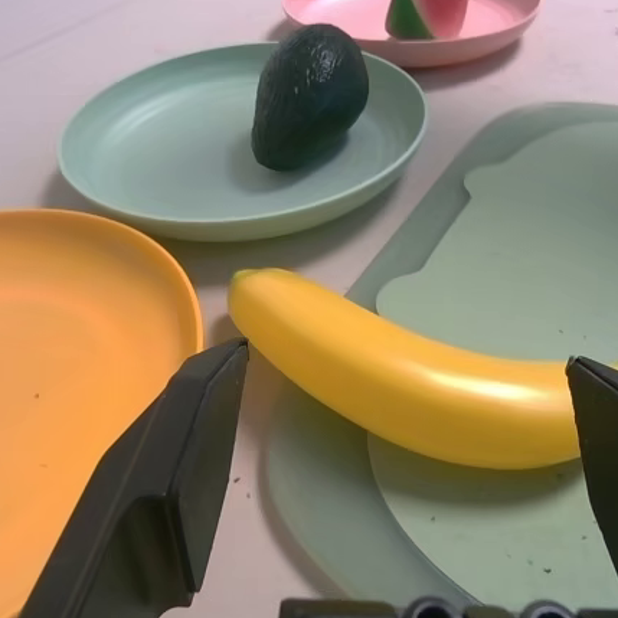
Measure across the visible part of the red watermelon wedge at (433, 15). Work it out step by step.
True size ≈ 5.4 cm
Opposite edges: (388, 15), (464, 15)
Apparent size = 464 − 388 = 76 px
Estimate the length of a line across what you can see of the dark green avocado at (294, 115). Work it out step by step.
True size ≈ 8.1 cm
Opposite edges: (262, 165), (348, 36)
Apparent size = √((348 − 262)² + (165 − 36)²) = 155 px
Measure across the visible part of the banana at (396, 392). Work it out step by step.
True size ≈ 3.5 cm
Opposite edges: (382, 436), (416, 335)
Apparent size = √((416 − 382)² + (436 − 335)²) = 107 px
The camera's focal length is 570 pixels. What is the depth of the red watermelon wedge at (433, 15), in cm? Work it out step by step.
Depth = focal length × true size ÷ apparent size = 570 × 5.4 ÷ 76 = 40.5 cm
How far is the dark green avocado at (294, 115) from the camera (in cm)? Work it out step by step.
Depth = focal length × true size ÷ apparent size = 570 × 8.1 ÷ 155 = 29.8 cm
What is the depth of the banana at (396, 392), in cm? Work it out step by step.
Depth = focal length × true size ÷ apparent size = 570 × 3.5 ÷ 107 = 18.6 cm
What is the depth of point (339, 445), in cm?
19.4
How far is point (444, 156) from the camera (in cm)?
31.4
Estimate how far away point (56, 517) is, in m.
0.180
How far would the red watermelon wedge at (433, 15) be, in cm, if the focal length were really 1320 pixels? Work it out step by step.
Depth = focal length × true size ÷ apparent size = 1320 × 5.4 ÷ 76 = 93.8 cm
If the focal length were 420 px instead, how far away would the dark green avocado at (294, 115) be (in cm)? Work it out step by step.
Depth = focal length × true size ÷ apparent size = 420 × 8.1 ÷ 155 = 21.9 cm
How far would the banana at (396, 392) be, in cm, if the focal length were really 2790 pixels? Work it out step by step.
Depth = focal length × true size ÷ apparent size = 2790 × 3.5 ÷ 107 = 91.3 cm
